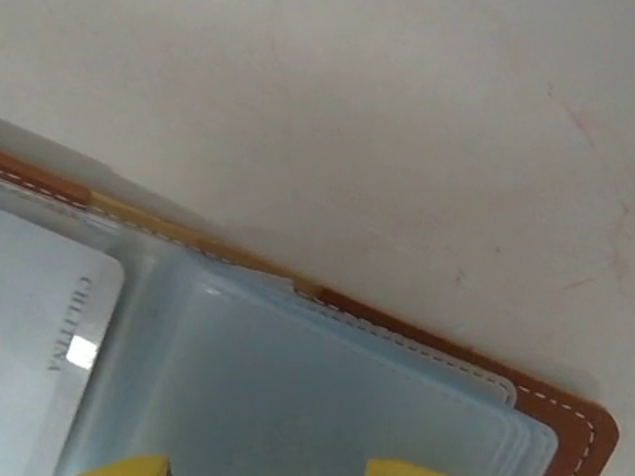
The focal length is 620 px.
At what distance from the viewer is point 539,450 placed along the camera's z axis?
0.348 ft

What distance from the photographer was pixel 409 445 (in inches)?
4.11

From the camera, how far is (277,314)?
0.102 metres

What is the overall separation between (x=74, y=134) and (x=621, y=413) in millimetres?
111

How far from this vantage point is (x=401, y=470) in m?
0.084

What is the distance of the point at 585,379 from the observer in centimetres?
11.6

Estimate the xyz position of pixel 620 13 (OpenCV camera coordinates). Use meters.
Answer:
(0.050, -0.037, 0.109)

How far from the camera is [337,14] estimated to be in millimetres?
107

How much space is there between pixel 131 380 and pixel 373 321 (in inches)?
1.73

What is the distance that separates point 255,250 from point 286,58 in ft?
0.110

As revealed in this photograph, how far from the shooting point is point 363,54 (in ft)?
0.354

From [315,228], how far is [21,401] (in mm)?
61

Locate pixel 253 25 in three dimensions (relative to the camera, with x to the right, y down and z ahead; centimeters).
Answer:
(-1.1, -3.6, 10.7)

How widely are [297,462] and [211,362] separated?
0.075 ft

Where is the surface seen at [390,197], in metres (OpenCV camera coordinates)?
(0.013, -0.007, 0.111)

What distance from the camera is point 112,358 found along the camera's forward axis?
0.105m

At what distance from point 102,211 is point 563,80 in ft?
0.272

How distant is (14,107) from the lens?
0.106 metres
